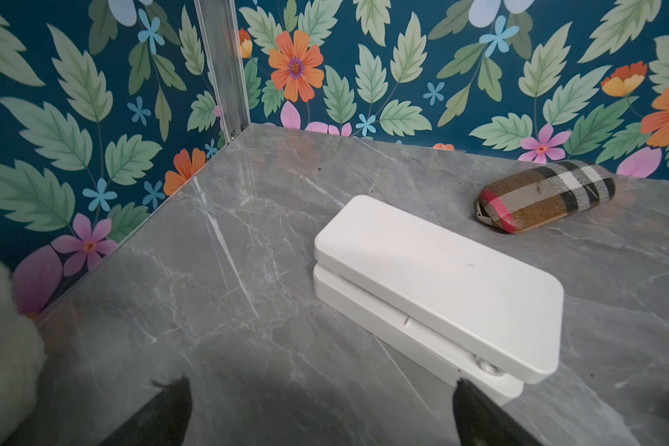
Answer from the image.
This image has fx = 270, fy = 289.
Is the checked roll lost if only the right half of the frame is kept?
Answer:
no
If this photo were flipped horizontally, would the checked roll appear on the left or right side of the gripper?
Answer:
left
